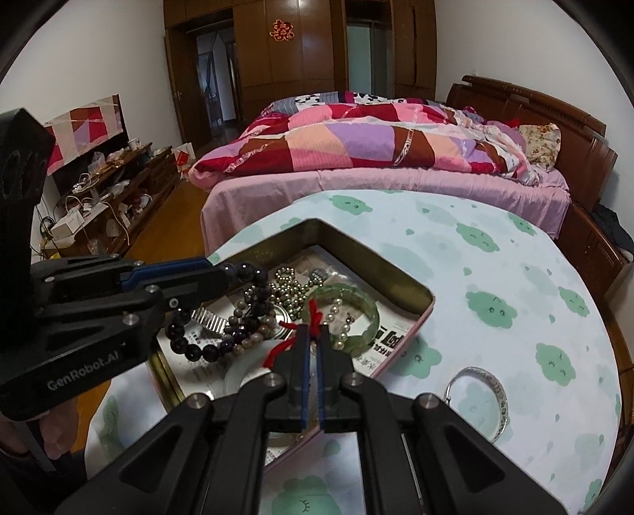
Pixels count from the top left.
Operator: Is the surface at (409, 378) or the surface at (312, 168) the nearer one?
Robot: The surface at (409, 378).
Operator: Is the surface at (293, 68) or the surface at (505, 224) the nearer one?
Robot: The surface at (505, 224).
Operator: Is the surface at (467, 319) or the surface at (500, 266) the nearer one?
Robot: The surface at (467, 319).
